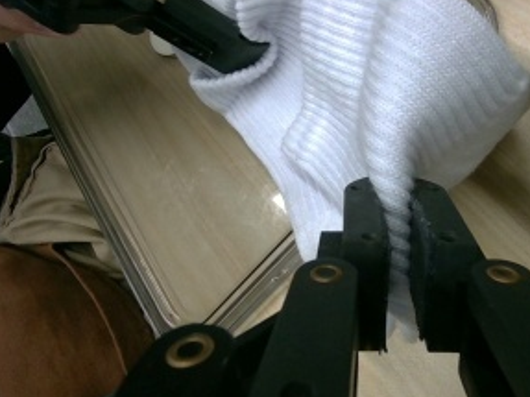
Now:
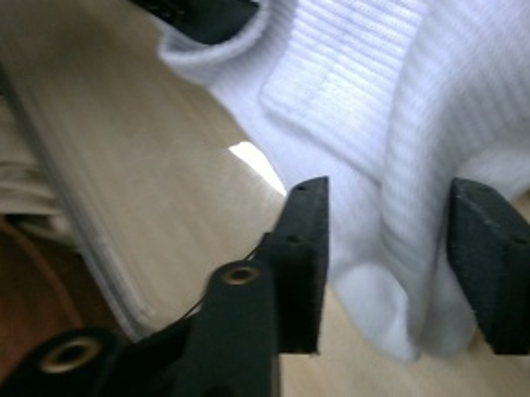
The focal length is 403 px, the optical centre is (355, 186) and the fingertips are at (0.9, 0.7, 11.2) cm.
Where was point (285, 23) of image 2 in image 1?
[290, 55]
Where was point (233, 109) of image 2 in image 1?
[246, 138]
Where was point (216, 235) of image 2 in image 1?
[234, 248]
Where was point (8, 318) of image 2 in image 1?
[54, 333]
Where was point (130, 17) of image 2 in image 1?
[161, 68]
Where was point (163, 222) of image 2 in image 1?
[189, 240]
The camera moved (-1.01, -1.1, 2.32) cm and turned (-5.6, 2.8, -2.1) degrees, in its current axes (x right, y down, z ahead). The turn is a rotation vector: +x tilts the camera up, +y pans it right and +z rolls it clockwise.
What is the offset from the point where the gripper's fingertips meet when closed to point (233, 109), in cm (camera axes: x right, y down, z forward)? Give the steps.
Same point in image 1: (246, 138)
Lens distortion: small
With the camera's turn undone = (246, 138) rotated by (5.6, -2.8, 2.1) degrees = (225, 92)
Disparity in y = 92 - 109 = -17 px
Pixels from centre = 92 - 186 = -94 px
Depth = (focal length × move down - pixels from centre × move ahead) / disparity = (403 × (-1.1) - (-94) × 2.32) / (-17) = (-443.3 - (-218.08)) / (-17) = -225.22 / (-17) = 13.2 cm
Right of the camera = (x - centre x) × depth / focal length = (233 - 355) × 13.2 / 403 = -4.0 cm
Down from the camera = (y - centre y) × depth / focal length = (109 - 186) × 13.2 / 403 = -2.5 cm
Offset = (right, down, depth) - fingertips = (-4.0, -2.5, 13.2) - (0.9, 0.7, 11.2) = (-4.9, -3.2, 2.0) cm
Is that point where the fingertips would close? no
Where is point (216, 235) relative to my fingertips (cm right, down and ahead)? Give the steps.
Same point in image 1: (234, 248)
Lens distortion: small
With the camera's turn undone = (234, 248) rotated by (5.6, -2.8, 2.1) degrees = (212, 204)
Disparity in y = 204 - 235 = -31 px
Pixels from centre = 204 - 186 = 18 px
Depth = (focal length × move down - pixels from centre × move ahead) / disparity = (403 × (-1.1) - 18 × 2.32) / (-31) = (-443.3 - 41.76) / (-31) = -485.06 / (-31) = 15.6 cm
Right of the camera = (x - centre x) × depth / focal length = (216 - 355) × 15.6 / 403 = -5.4 cm
Down from the camera = (y - centre y) × depth / focal length = (235 - 186) × 15.6 / 403 = 1.9 cm
Offset = (right, down, depth) - fingertips = (-5.4, 1.9, 15.6) - (0.9, 0.7, 11.2) = (-6.3, 1.2, 4.4) cm
Is that point where the fingertips would close? no
